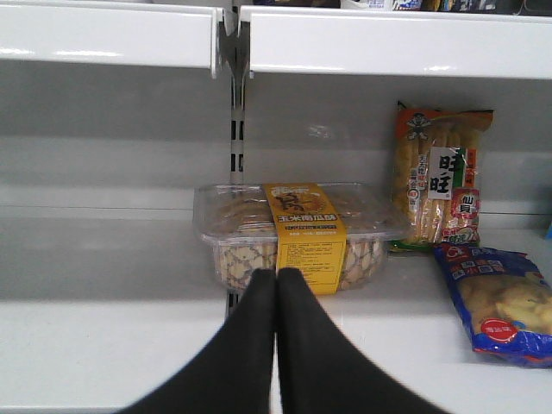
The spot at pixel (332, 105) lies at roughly 0.59 metres from the camera.
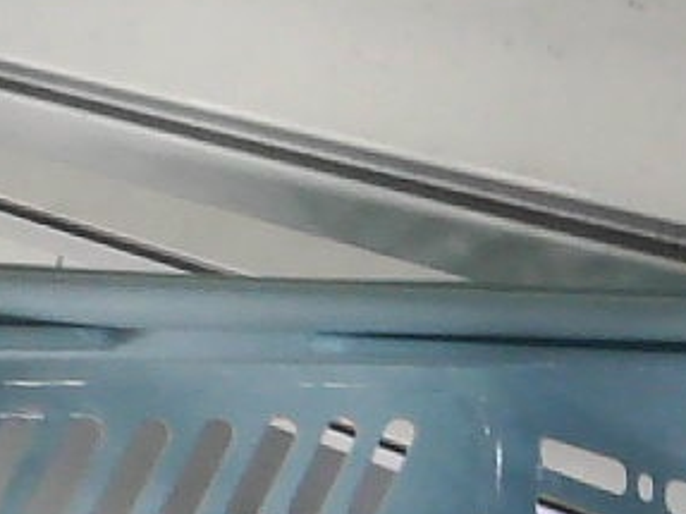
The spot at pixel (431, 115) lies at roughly 0.27 metres from the camera.
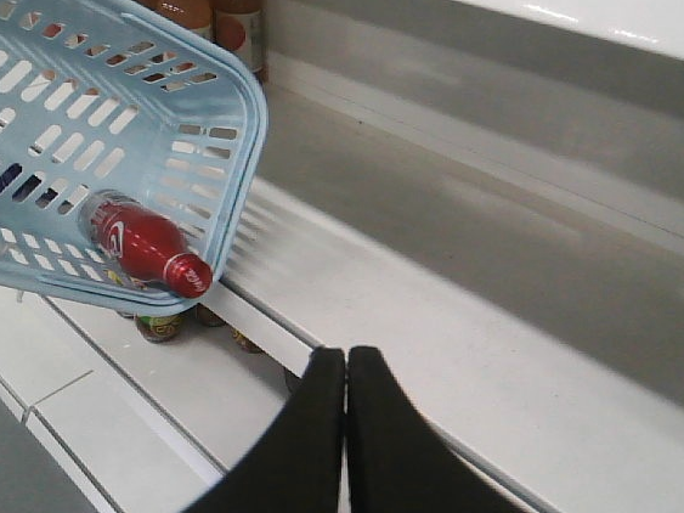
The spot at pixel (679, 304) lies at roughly 0.54 metres from the camera.
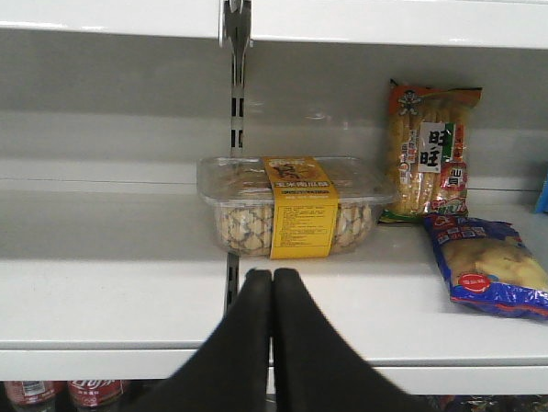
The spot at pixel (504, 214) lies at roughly 0.70 metres from the camera.
